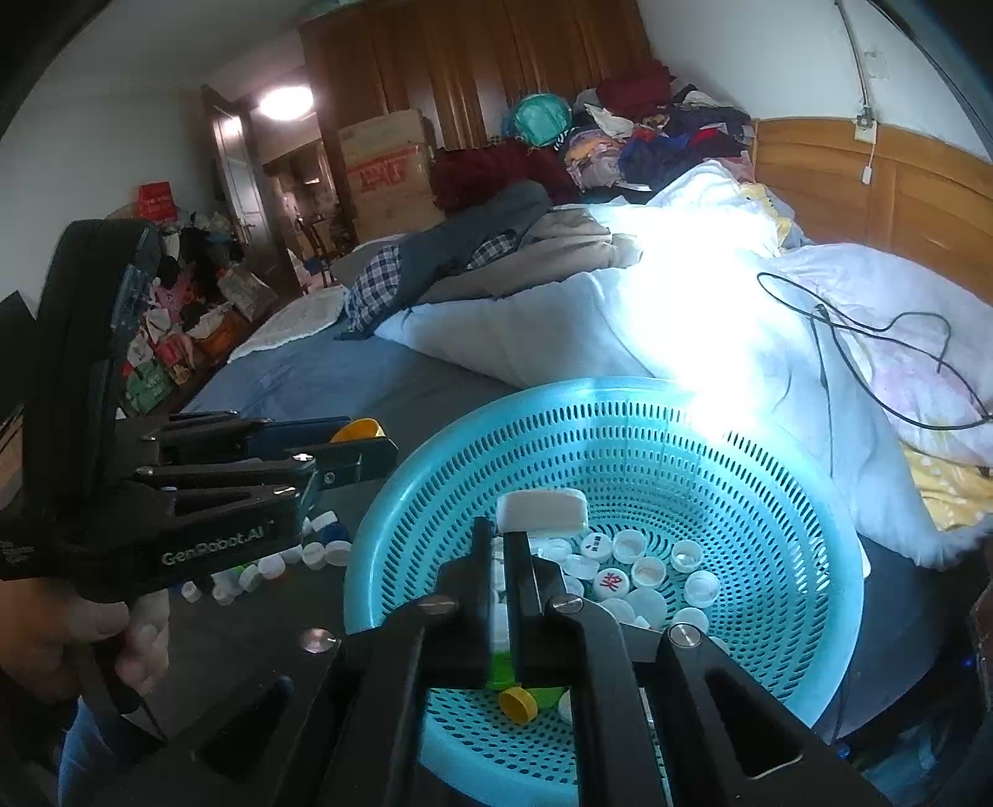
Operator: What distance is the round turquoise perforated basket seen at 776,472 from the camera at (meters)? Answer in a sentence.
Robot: The round turquoise perforated basket seen at 776,472 lies at roughly 0.244 m from the camera.
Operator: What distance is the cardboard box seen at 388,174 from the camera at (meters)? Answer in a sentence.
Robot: The cardboard box seen at 388,174 lies at roughly 1.437 m from the camera.
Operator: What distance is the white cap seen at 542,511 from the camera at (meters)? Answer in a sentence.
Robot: The white cap seen at 542,511 lies at roughly 0.130 m from the camera.
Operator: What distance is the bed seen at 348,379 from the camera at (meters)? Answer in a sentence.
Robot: The bed seen at 348,379 lies at roughly 0.709 m from the camera.
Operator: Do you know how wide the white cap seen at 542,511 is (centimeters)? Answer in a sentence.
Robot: The white cap seen at 542,511 has a width of 1.7 cm.
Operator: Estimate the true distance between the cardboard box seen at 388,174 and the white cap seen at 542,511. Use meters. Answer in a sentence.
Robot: Between the cardboard box seen at 388,174 and the white cap seen at 542,511, the distance is 1.844 m.
